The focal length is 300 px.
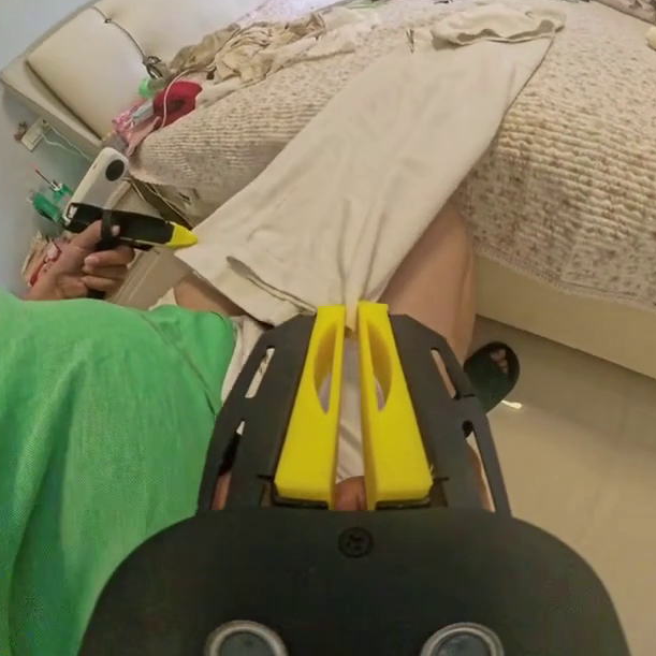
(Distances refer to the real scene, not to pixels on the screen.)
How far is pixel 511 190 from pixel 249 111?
593 millimetres

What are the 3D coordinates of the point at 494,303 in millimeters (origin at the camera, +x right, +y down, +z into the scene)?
(397, -56, 651)

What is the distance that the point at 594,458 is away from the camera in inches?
22.60

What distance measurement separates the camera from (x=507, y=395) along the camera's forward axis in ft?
2.47

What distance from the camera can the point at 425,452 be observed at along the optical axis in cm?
6.7

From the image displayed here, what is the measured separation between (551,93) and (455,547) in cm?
49.0

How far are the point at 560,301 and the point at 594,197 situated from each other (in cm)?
28.6

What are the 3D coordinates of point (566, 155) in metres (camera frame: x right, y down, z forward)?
(0.288, -0.209, 0.256)

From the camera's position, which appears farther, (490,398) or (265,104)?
(490,398)

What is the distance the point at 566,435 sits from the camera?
25.10 inches

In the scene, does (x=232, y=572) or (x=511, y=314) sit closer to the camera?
(x=232, y=572)

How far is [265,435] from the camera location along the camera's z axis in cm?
7.2

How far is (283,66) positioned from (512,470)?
1228mm

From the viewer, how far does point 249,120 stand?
579mm

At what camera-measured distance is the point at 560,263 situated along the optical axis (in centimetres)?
34.2

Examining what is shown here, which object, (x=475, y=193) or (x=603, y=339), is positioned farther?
(x=603, y=339)

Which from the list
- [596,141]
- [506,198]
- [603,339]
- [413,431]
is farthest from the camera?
[603,339]

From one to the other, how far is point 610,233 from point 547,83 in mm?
234

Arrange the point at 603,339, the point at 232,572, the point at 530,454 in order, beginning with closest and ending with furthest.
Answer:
the point at 232,572, the point at 603,339, the point at 530,454

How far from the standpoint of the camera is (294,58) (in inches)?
22.65

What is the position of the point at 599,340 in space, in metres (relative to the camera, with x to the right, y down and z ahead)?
(0.609, 0.038, 0.507)

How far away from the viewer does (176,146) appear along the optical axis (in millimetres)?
773

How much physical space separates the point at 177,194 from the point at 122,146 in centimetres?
36.0
